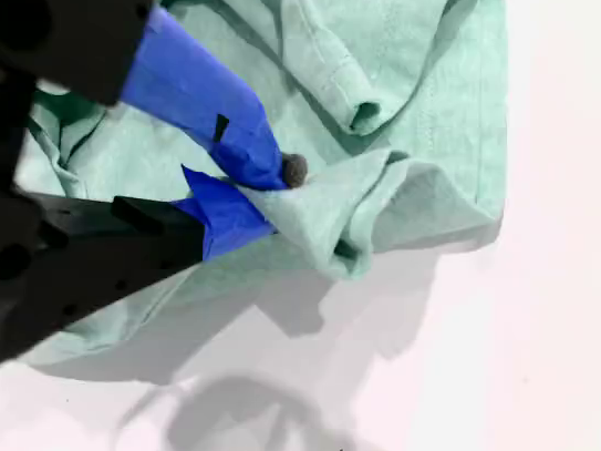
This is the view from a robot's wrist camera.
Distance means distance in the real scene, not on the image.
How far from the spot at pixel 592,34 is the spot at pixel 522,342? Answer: roughly 7.8 centimeters
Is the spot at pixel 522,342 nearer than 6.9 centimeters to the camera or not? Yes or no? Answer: no
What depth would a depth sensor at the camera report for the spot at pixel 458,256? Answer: roughly 11.5 centimeters
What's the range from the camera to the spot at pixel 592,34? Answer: roughly 10.8 centimeters
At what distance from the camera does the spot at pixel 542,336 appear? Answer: roughly 10.3 centimeters
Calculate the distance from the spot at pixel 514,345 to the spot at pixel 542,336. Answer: roughly 0.6 centimeters
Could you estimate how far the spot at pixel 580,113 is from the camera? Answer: roughly 10.6 centimeters
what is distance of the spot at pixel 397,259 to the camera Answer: roughly 12.4 centimeters
